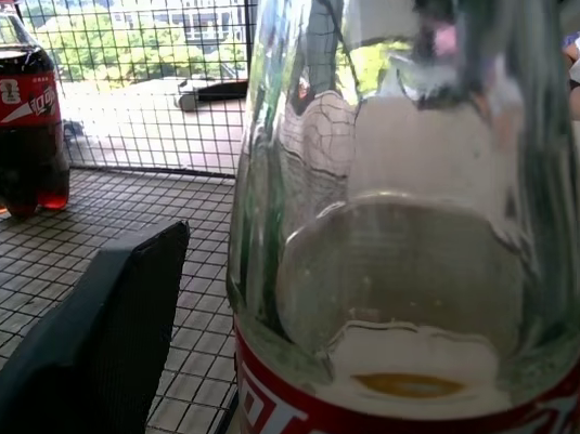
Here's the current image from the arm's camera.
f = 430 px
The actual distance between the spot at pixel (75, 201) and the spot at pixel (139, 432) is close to 29.6 cm.
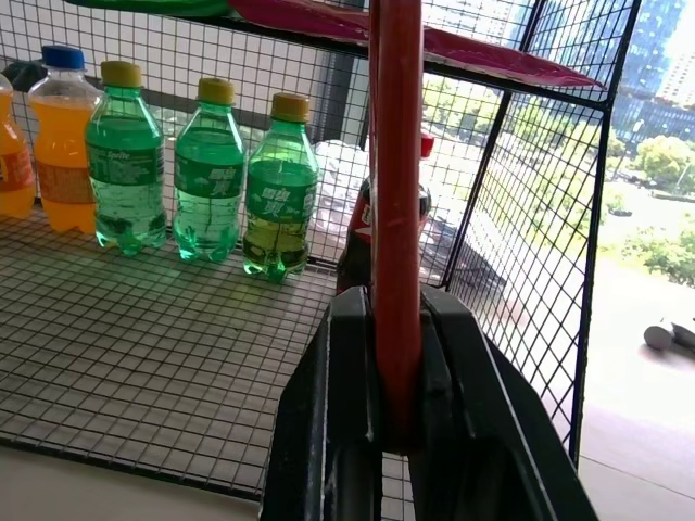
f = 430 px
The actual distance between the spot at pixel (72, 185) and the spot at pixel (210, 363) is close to 21.0 cm.
